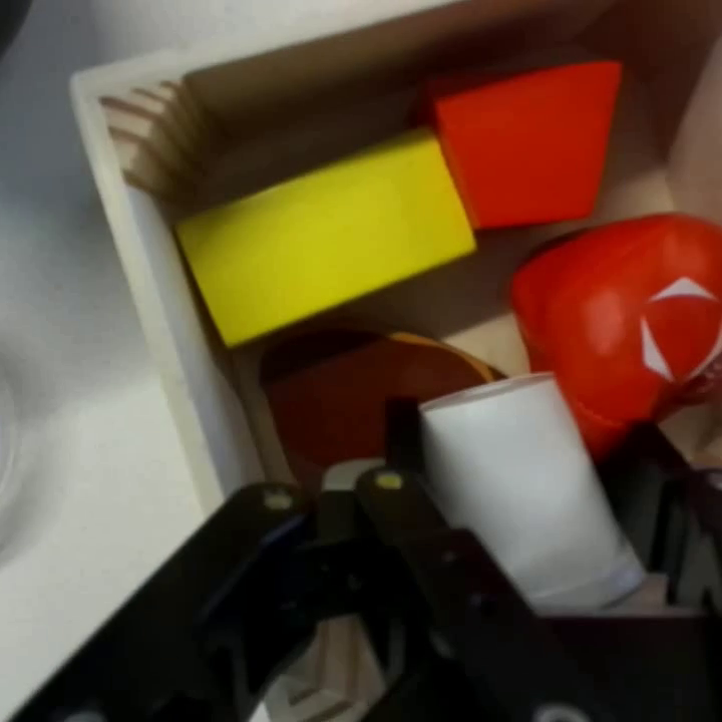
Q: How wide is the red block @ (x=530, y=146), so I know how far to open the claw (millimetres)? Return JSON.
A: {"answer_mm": 38}
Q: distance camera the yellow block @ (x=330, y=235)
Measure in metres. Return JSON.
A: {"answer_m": 0.161}
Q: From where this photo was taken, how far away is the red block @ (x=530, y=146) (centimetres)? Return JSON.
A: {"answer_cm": 16.0}
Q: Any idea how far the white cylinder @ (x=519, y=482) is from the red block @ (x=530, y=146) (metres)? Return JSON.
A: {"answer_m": 0.072}
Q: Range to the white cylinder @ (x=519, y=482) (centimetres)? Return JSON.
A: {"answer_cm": 14.5}
